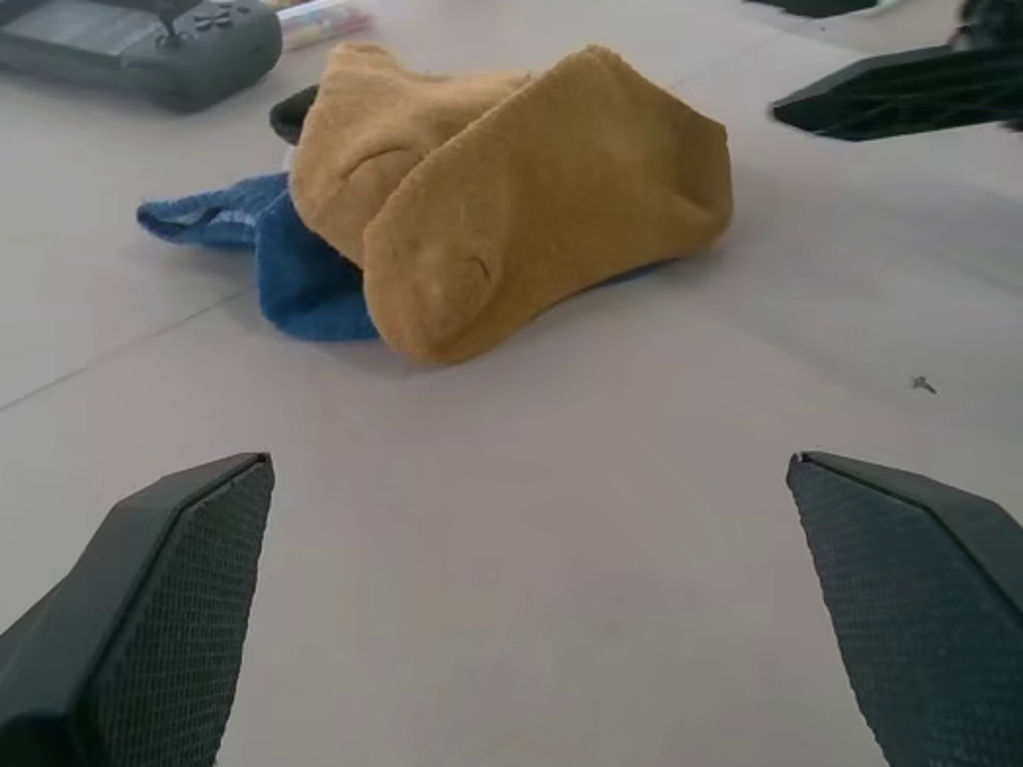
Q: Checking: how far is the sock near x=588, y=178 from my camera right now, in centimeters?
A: 28.2 cm.
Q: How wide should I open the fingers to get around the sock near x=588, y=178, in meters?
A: 0.073 m.
